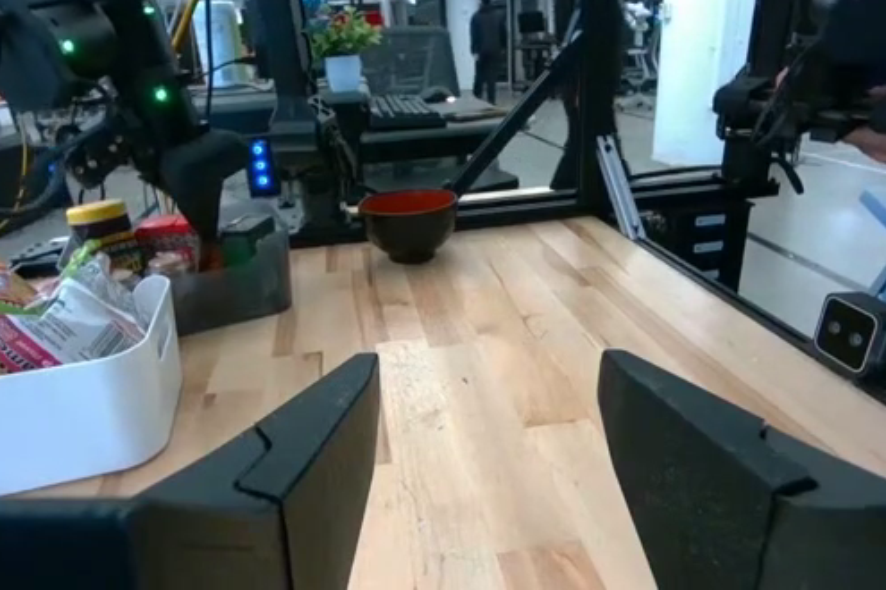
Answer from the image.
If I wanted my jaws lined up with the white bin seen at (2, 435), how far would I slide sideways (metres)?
left by 0.261 metres
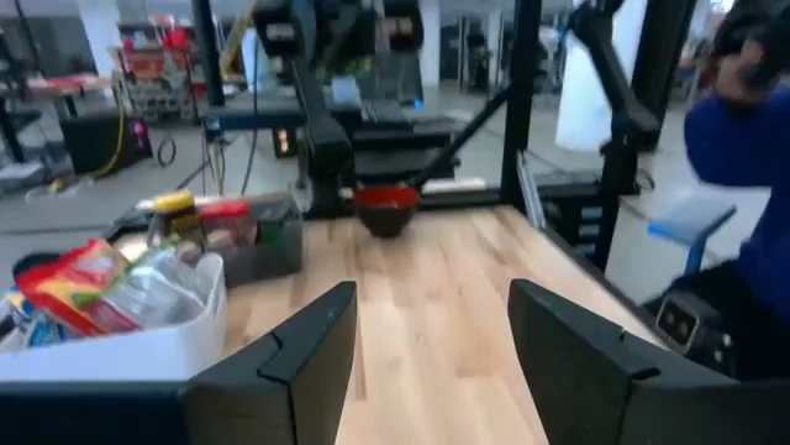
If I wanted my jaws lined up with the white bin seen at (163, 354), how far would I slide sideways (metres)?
left by 0.216 metres
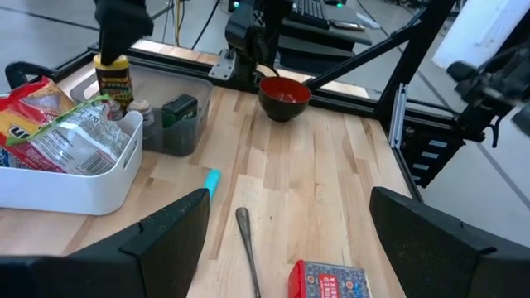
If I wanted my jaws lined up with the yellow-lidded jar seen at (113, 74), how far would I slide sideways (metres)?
left by 0.257 metres
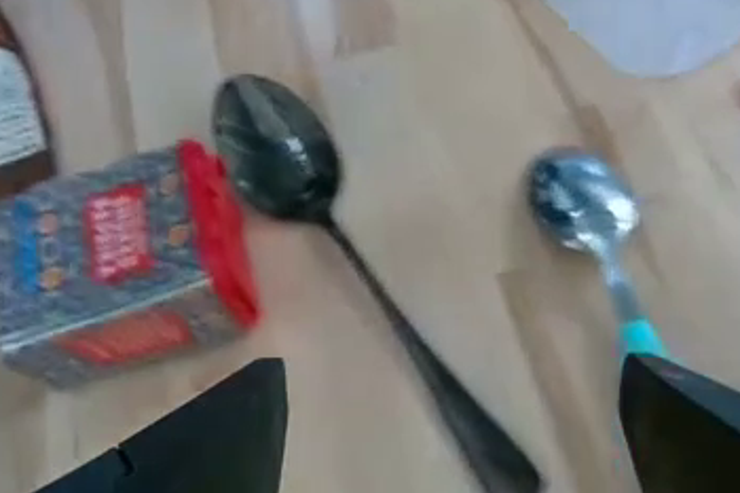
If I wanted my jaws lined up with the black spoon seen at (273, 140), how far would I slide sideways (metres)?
left by 0.063 metres
